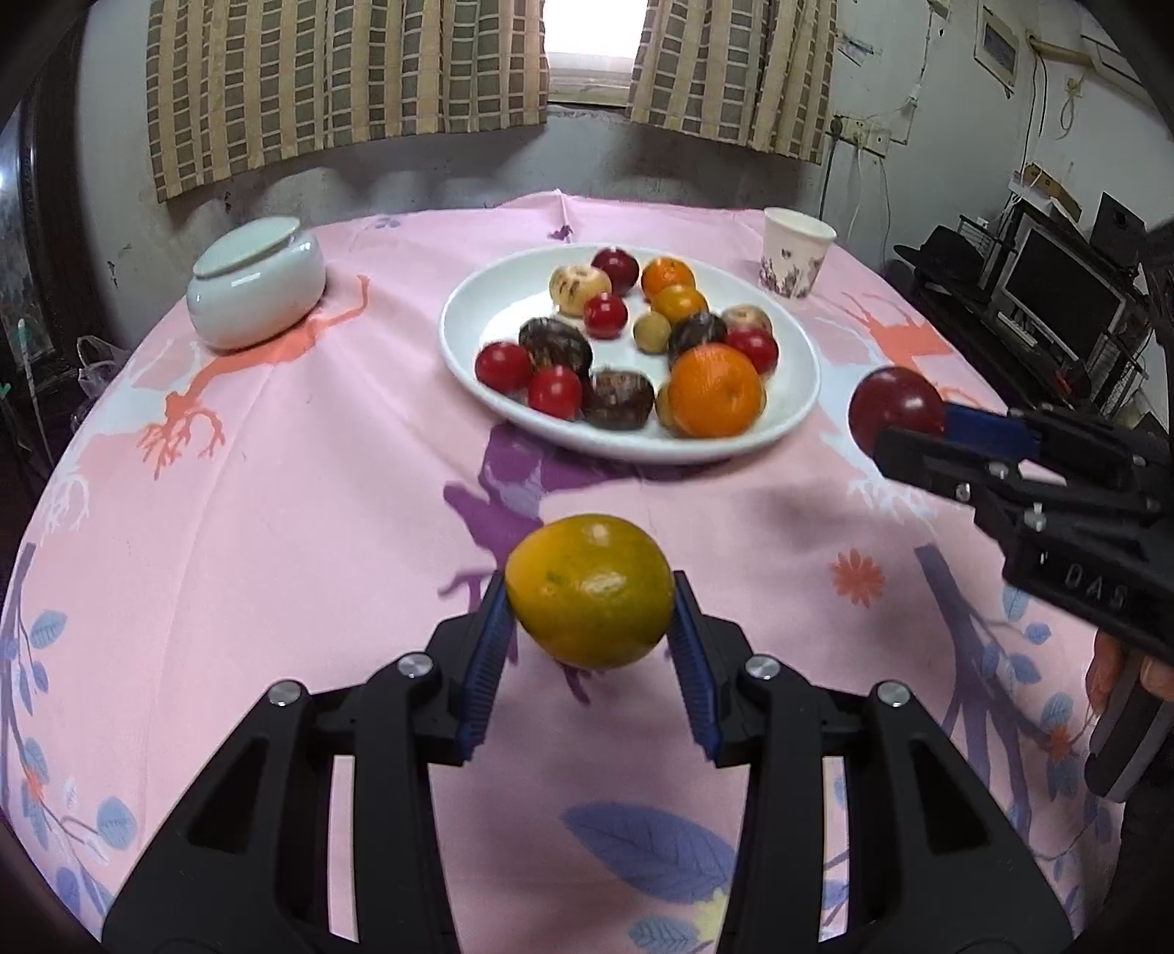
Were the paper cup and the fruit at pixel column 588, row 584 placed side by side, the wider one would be the paper cup.
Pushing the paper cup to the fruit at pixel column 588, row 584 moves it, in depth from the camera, closer
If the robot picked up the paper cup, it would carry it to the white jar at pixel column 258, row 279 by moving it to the left in the frame.
